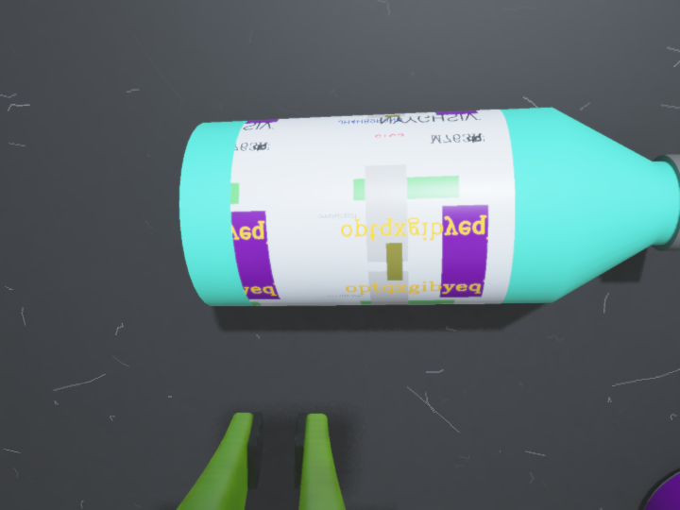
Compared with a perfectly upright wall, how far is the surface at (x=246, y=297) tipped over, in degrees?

Approx. 45°.

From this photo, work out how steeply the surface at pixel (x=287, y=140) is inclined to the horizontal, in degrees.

Approx. 58°.

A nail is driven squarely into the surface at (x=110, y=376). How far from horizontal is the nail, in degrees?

Approx. 90°.

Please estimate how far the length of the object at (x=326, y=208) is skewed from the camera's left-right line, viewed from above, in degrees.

Approx. 3°.

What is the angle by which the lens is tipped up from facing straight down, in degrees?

Approx. 19°.

